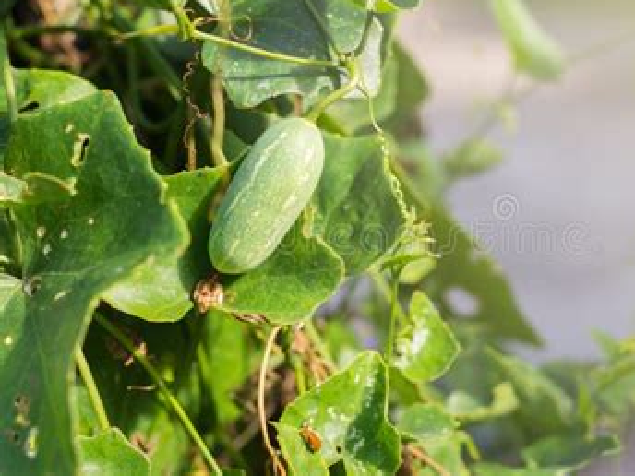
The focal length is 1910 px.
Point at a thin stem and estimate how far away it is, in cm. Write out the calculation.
Location: (261, 52)
Endpoints: (192, 34), (336, 67)
Apparent span = √((336 − 192)² + (67 − 34)²) = 148 px
Physical span ≈ 4.7 cm
Depth = focal length × physical span ÷ apparent span = 1910 × 4.7 ÷ 148 = 60.7 cm
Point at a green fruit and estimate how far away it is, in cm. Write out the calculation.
Location: (266, 196)
Endpoints: (222, 272), (309, 122)
Apparent span = √((309 − 222)² + (272 − 122)²) = 173 px
Physical span ≈ 5.3 cm
Depth = focal length × physical span ÷ apparent span = 1910 × 5.3 ÷ 173 = 58.5 cm
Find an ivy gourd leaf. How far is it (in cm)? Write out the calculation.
Location: (170, 270)
Endpoints: (144, 318), (215, 168)
Apparent span = √((215 − 144)² + (318 − 168)²) = 166 px
Physical span ≈ 5.0 cm
Depth = focal length × physical span ÷ apparent span = 1910 × 5.0 ÷ 166 = 57.5 cm
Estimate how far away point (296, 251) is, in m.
0.600
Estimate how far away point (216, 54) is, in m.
0.624
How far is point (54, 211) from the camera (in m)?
0.558
